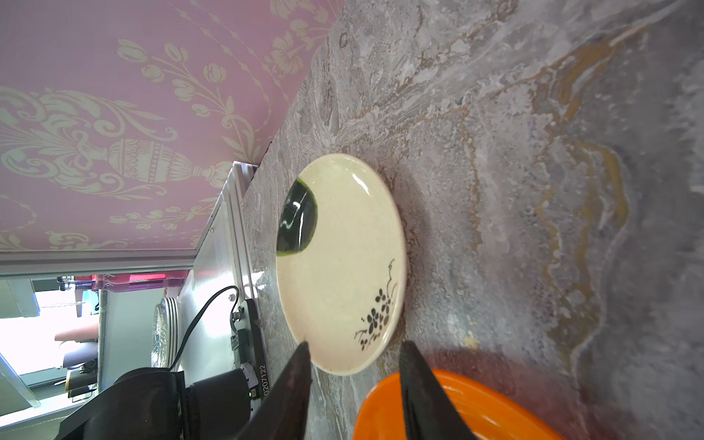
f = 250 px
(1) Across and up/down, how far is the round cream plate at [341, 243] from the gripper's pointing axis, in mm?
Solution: 8 left and 25 down
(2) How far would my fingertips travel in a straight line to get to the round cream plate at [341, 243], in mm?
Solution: 114
